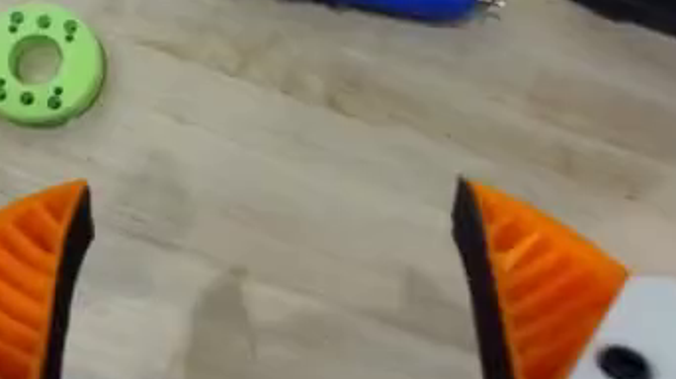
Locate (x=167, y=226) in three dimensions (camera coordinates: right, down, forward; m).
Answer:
(-0.123, 0.026, 0.510)

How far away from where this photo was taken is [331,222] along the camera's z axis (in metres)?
0.53

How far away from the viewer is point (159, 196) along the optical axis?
0.51 metres

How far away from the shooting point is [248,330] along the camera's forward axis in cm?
50.8

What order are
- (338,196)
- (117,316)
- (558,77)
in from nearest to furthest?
1. (117,316)
2. (338,196)
3. (558,77)

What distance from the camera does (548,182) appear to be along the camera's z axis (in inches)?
22.28

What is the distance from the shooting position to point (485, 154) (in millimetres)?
561

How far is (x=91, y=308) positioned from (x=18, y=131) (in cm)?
13.9

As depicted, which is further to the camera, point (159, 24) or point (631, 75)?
point (631, 75)

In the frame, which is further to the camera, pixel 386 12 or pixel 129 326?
pixel 386 12

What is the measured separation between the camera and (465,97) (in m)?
0.57

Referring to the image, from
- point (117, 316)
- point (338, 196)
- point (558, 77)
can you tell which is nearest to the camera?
point (117, 316)

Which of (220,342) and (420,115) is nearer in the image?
(220,342)

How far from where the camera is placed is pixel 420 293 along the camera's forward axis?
1.753ft

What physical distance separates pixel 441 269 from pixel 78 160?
10.84 inches

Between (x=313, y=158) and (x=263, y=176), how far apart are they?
0.129 feet

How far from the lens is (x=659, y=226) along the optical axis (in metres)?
0.58

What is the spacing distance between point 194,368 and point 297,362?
0.07 metres

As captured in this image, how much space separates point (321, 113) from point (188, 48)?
0.365 feet

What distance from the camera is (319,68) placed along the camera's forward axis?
0.55m

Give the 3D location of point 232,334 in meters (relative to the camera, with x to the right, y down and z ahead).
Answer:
(-0.075, 0.102, 0.505)

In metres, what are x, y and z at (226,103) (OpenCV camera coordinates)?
(-0.084, -0.064, 0.532)

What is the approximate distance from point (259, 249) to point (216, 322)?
0.196 feet
